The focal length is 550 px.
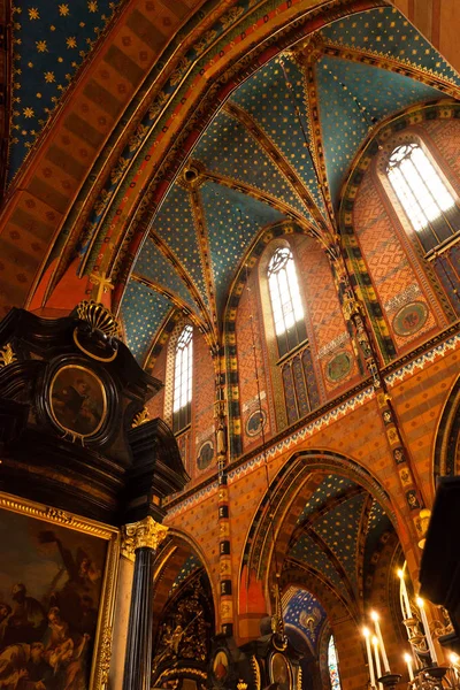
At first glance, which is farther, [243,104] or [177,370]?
[177,370]

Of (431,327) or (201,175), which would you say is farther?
(201,175)

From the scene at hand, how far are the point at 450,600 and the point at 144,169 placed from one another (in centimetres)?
714

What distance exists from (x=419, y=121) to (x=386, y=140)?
0.81 metres

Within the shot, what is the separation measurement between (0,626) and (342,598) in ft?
33.1

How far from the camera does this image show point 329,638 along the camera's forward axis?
1558cm

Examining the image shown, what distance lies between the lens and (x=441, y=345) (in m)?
8.51

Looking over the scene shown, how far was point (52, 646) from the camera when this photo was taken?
4.54 m

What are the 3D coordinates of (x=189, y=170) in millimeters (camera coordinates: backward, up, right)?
(-13219, 4199, -984)

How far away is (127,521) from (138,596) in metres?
0.75

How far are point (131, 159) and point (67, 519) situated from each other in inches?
202

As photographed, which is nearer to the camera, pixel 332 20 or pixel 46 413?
pixel 46 413

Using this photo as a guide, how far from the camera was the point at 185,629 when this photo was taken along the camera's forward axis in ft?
43.8

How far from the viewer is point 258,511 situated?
10.3 m

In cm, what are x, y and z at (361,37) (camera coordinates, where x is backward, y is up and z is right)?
(-1082, 607, 260)

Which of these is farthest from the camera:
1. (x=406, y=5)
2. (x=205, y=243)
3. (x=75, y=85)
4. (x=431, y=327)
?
(x=205, y=243)

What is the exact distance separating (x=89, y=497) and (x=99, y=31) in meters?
6.01

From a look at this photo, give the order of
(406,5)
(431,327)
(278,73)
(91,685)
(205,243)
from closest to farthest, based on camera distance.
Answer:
(406,5), (91,685), (431,327), (278,73), (205,243)

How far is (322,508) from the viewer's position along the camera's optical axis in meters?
12.1

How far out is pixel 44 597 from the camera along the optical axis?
185 inches

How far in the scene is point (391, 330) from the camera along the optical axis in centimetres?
973

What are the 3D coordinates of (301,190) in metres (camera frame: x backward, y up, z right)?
(-12.39, 3.49, 1.62)

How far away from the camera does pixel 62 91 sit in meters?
7.47
